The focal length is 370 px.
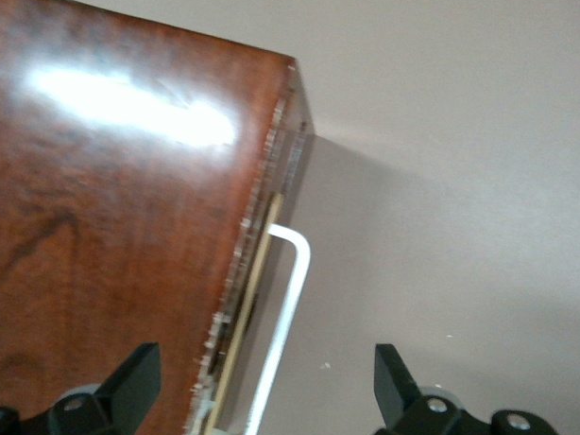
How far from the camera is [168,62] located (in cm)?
19.5

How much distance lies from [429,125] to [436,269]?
151mm

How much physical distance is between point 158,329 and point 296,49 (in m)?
0.323

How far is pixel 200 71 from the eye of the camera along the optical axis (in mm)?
193

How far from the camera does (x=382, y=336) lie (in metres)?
0.395

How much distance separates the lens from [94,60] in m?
0.200

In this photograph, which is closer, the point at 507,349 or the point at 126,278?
the point at 126,278

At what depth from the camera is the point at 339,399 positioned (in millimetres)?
402

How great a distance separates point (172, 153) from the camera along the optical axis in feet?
0.642

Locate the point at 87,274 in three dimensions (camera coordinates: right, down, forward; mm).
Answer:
(-114, 32, 204)

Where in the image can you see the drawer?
(231,356)

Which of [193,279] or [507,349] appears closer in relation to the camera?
[193,279]

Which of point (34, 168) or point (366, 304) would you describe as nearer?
point (34, 168)

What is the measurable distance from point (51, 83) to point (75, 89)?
15 mm

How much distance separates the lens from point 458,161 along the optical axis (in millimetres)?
380

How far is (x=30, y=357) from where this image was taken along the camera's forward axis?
0.689 feet

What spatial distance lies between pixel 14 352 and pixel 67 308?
0.145 feet

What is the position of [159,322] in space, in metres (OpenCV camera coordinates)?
(-0.072, 0.058, 0.199)
